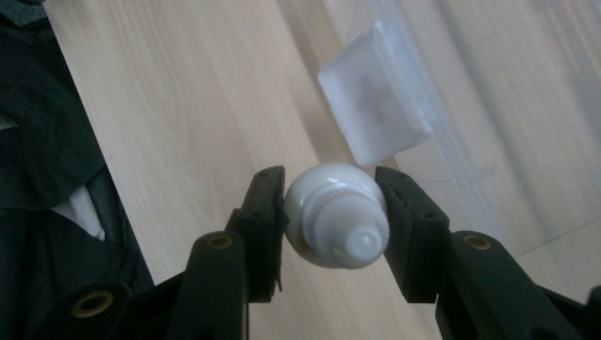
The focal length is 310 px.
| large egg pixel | Not in view |
| distance camera to the small white round bottle | 7.6 cm |
